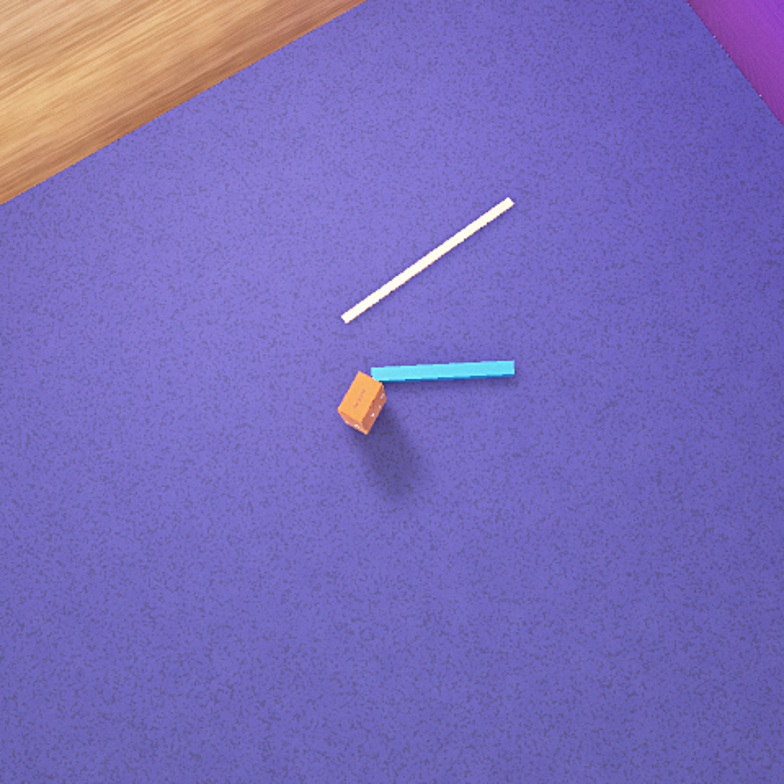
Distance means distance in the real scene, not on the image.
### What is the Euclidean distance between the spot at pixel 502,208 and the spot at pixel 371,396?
268mm

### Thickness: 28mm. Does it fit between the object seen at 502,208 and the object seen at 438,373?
yes

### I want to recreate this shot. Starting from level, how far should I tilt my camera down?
80 degrees

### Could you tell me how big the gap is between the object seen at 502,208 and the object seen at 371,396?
71mm

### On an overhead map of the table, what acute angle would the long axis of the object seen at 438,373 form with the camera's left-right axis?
3 degrees

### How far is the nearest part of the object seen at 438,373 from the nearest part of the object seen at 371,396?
8mm

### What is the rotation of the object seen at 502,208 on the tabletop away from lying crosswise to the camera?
36 degrees

